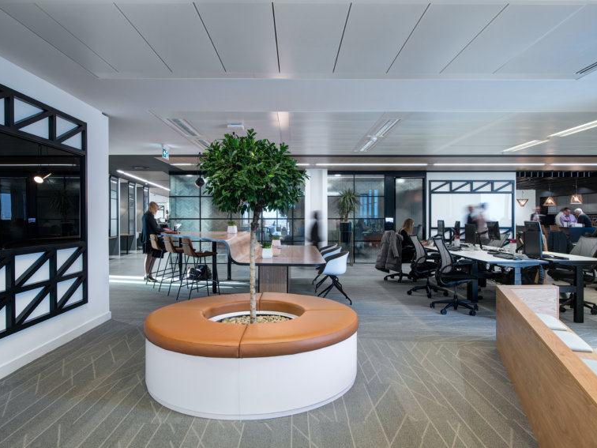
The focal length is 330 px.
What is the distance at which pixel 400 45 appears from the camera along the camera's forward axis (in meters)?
2.85

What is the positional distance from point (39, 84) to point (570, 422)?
4.99m

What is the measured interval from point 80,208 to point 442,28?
164 inches

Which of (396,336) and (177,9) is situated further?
(396,336)

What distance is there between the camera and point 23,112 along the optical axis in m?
3.11

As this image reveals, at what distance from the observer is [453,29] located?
8.61 ft

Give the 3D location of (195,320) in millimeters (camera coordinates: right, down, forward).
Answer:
(-793, 741, 2508)

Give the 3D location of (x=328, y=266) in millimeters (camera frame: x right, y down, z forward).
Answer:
(479, 672, 5157)

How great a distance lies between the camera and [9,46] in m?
2.75

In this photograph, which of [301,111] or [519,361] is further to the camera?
[301,111]

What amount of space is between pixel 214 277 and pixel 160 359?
4.07 meters

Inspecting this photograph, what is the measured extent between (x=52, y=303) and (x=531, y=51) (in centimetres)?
532

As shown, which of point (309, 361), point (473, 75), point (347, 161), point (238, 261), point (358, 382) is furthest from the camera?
point (347, 161)

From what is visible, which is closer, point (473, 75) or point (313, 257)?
point (473, 75)

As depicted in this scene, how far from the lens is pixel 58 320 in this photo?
141 inches

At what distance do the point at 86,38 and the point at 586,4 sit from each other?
3803mm

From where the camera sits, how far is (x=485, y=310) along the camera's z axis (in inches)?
200

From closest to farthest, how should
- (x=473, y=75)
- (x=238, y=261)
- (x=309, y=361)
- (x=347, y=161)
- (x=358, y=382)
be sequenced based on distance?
(x=309, y=361) < (x=358, y=382) < (x=473, y=75) < (x=238, y=261) < (x=347, y=161)

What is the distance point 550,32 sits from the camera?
2.69 metres

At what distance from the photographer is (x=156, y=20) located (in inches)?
97.2

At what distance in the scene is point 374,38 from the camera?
274cm

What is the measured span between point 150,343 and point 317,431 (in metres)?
1.32

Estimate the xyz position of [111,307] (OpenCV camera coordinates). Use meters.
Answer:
(-2.92, 1.31, 5.08)
